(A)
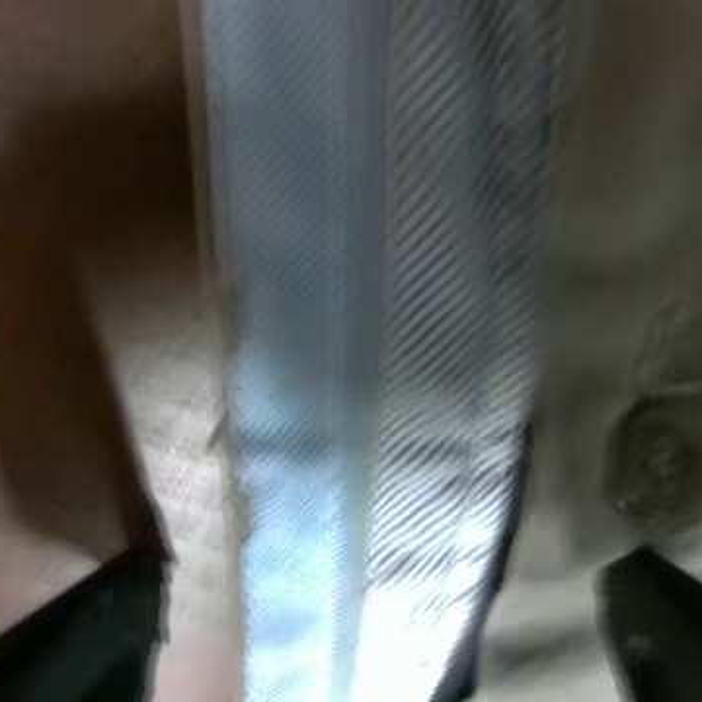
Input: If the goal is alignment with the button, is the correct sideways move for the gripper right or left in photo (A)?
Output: right
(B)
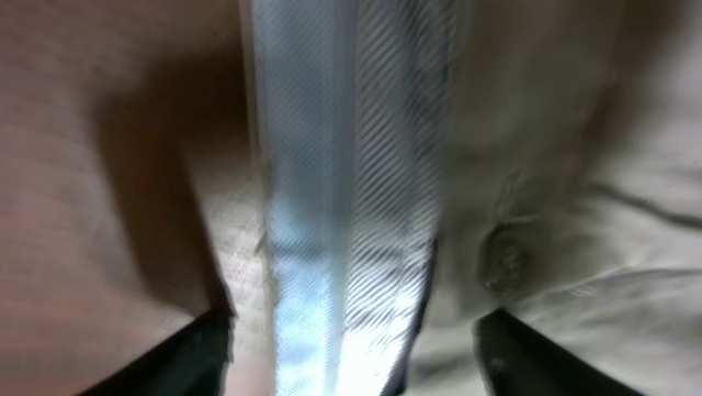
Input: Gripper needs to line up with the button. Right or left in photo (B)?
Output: right
